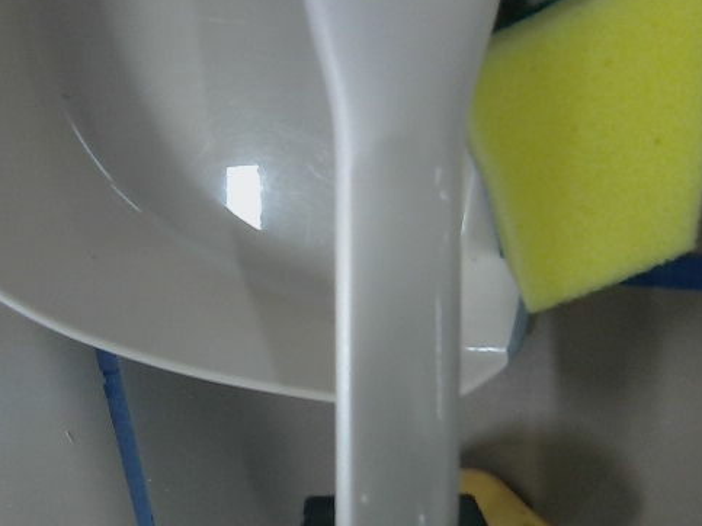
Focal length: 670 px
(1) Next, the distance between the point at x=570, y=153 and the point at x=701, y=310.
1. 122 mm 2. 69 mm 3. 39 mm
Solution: 2. 69 mm
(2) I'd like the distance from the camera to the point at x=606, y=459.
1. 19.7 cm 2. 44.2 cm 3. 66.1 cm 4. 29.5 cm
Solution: 1. 19.7 cm
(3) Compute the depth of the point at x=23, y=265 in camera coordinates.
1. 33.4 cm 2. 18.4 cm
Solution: 2. 18.4 cm
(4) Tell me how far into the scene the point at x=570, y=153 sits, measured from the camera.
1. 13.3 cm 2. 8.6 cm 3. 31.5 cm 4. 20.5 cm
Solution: 1. 13.3 cm
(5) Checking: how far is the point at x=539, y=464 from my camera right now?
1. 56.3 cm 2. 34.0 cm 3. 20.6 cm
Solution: 3. 20.6 cm
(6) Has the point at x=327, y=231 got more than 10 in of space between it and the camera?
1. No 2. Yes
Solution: 1. No
